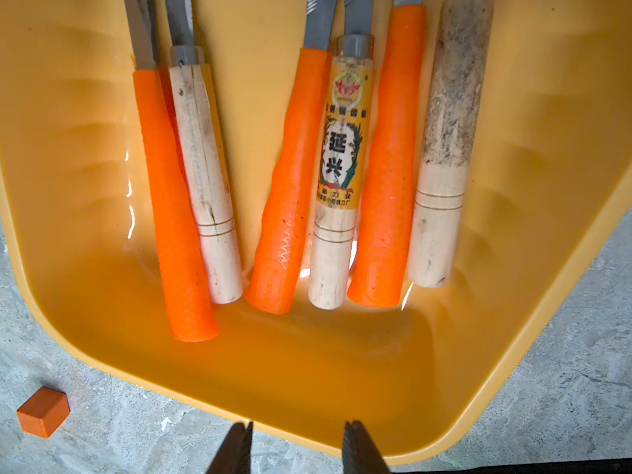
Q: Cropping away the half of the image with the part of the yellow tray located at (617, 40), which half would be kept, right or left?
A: Left.
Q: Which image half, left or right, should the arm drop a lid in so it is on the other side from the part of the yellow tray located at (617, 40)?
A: Left.
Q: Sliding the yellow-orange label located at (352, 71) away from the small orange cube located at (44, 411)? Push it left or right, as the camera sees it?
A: Right.
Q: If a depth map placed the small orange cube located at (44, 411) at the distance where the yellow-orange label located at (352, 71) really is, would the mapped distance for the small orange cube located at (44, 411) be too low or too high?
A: Too low.
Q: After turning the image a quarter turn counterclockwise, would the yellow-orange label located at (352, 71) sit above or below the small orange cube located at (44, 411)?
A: Above.
